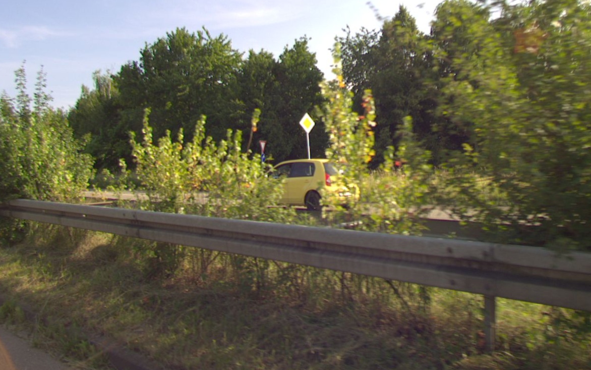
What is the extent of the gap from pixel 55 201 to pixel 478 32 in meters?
7.37

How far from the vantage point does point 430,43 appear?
2549 mm

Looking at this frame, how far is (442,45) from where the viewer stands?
9.37 ft

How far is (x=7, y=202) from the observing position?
840cm

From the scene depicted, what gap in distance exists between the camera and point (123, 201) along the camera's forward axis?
24.4 feet

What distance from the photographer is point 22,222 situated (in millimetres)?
8498

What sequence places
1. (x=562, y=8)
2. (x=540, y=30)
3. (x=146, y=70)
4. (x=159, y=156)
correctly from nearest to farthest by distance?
1. (x=540, y=30)
2. (x=562, y=8)
3. (x=159, y=156)
4. (x=146, y=70)

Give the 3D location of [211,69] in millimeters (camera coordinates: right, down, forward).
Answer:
(-6833, -9211, 41509)

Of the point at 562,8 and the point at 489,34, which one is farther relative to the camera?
the point at 489,34

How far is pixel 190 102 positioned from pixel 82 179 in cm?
3495

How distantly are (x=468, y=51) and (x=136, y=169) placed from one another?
3.91m

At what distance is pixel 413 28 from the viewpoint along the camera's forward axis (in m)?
2.91

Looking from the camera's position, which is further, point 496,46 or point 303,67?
point 303,67

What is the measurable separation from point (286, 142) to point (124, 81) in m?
16.0

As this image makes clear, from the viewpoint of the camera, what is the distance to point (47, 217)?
724 centimetres

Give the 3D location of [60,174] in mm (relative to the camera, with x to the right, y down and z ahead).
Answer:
(-3844, -174, 8521)

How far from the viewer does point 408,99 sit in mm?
35626

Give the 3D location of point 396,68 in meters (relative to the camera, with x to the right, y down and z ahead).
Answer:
(7.52, -8.44, 36.68)

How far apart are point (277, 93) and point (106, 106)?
18883mm

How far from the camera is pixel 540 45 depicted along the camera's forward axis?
249 cm

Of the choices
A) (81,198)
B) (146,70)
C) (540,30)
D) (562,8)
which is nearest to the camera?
(540,30)

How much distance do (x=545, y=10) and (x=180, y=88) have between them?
39886 millimetres

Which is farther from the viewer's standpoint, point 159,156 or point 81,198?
point 81,198
